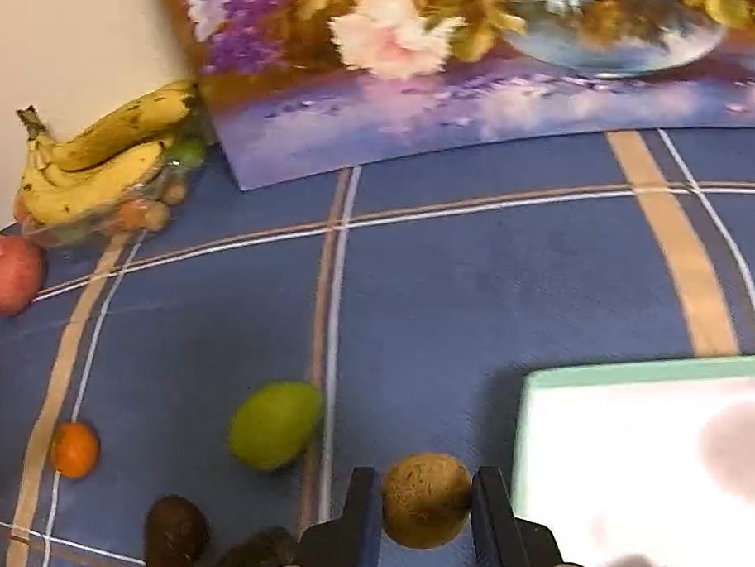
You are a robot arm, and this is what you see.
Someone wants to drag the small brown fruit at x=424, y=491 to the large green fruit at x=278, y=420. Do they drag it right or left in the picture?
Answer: Left
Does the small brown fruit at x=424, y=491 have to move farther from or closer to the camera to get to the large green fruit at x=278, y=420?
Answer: Farther
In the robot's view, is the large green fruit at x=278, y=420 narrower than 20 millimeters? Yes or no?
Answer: No
